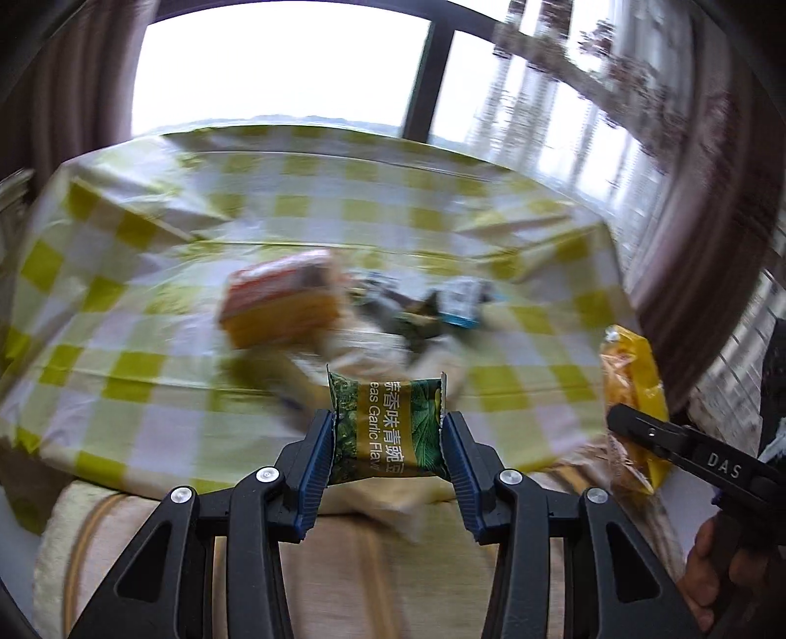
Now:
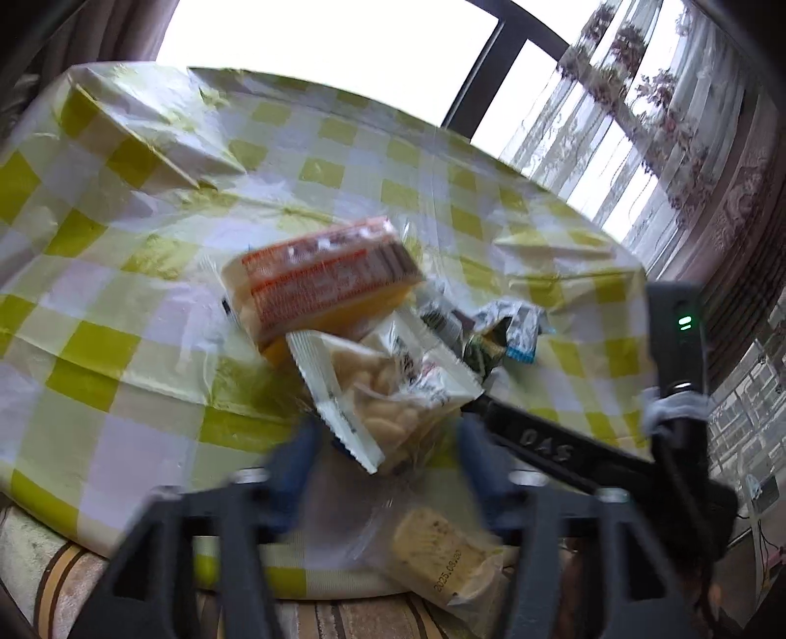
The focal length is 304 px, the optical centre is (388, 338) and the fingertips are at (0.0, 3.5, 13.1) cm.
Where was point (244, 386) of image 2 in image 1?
[237, 373]
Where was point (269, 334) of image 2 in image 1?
[252, 337]
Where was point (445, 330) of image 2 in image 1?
[381, 313]
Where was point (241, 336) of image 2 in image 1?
[235, 342]
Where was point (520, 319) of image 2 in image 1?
[464, 292]
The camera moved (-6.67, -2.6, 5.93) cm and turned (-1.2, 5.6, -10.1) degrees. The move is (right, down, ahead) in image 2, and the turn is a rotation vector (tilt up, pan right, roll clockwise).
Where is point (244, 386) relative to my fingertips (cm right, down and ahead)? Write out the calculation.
In image 1: (237, 373)
Lens distortion: too large to triangulate
Estimated depth ≈ 15.5 cm
Right of the camera ≈ -8.0 cm
Down from the camera ≈ 2.6 cm
From the fingertips = (right, down, depth) - fingertips = (-8.0, 2.6, 15.5) - (0.0, 3.5, 13.1) = (-8.0, -0.9, 2.4) cm
Is that point where the fingertips would close? no
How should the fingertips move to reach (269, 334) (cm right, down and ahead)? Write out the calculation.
In image 1: (252, 337)
Lens distortion: too large to triangulate
Estimated depth ≈ 13.8 cm
Right of the camera ≈ -5.7 cm
Down from the camera ≈ -0.2 cm
From the fingertips = (right, down, depth) - fingertips = (-5.7, -0.2, 13.8) - (0.0, 3.5, 13.1) = (-5.7, -3.7, 0.7) cm
Is that point where the fingertips would close? no
